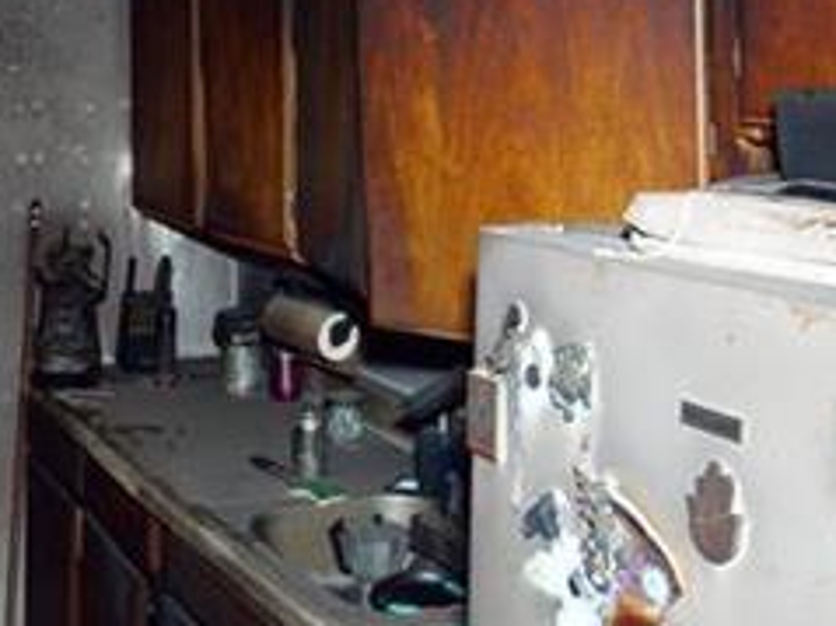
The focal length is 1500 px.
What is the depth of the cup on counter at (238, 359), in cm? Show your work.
Edge pixels: (235, 307), (247, 399)
True size ≈ 25.4 cm
Apparent size = √((247 − 235)² + (399 − 307)²) = 93 px
Distance from the camera = focal length × true size / apparent size = 1500 × 25.4 / 93 = 409.7 cm
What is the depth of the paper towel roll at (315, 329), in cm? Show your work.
Edge pixels: (258, 311), (360, 345)
True size ≈ 26.0 cm
Apparent size = √((360 − 258)² + (345 − 311)²) = 108 px
Distance from the camera = focal length × true size / apparent size = 1500 × 26.0 / 108 = 361.1 cm
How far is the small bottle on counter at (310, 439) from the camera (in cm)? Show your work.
Edge pixels: (308, 402), (307, 485)
True size ≈ 18.4 cm
Apparent size = √((308 − 307)² + (485 − 402)²) = 83 px
Distance from the camera = focal length × true size / apparent size = 1500 × 18.4 / 83 = 332.5 cm
